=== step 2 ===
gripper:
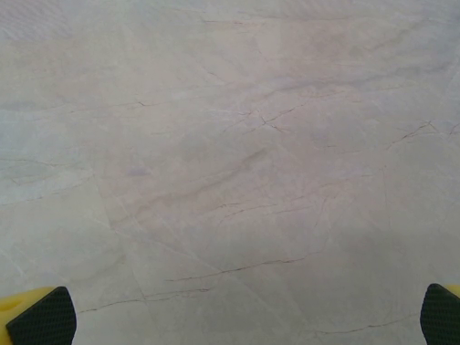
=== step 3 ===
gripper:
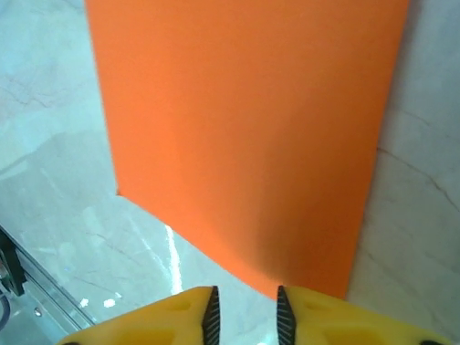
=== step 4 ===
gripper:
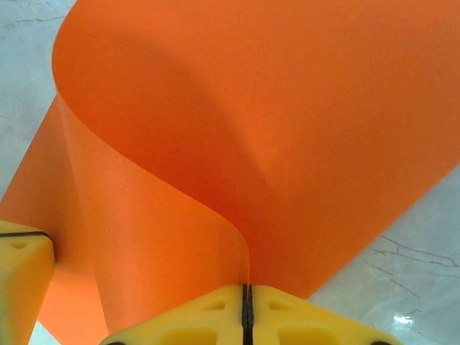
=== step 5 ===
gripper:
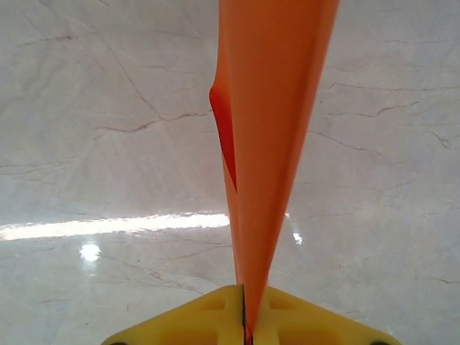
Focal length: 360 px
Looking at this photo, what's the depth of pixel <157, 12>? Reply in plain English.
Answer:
Estimated at 17.4 cm.
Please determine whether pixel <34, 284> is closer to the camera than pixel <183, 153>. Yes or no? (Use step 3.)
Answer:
No.
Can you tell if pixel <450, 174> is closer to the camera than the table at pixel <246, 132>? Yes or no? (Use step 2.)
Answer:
Yes.
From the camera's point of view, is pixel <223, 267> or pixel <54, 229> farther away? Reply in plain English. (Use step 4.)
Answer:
It's pixel <54, 229>.
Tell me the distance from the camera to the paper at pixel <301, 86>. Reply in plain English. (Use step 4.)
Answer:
It's 8.8 cm away.
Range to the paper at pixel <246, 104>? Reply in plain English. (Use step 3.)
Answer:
Close to 8.7 cm.
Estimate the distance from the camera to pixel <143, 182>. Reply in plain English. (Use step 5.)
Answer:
20.1 cm from the camera.
